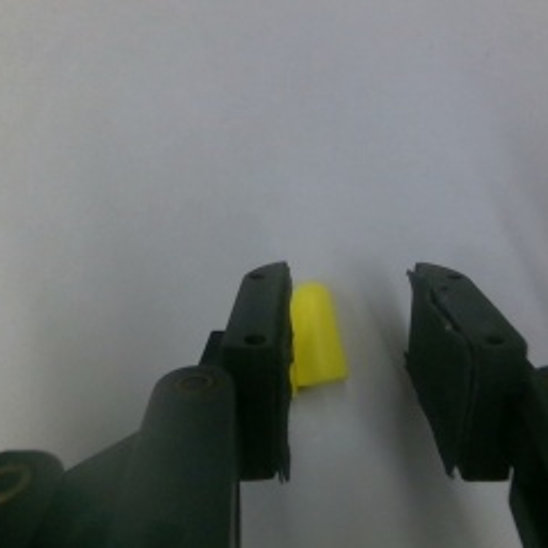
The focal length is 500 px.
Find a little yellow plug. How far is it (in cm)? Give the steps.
Location: (320, 368)
Edges: (318, 284), (318, 382)
Apparent size = 382 - 284 = 98 px
Physical size ≈ 2.4 cm
Depth = focal length · physical size / apparent size = 500 · 2.4 / 98 = 12.2 cm
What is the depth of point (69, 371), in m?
0.127
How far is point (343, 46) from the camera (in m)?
0.145
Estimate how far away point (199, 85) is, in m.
0.144
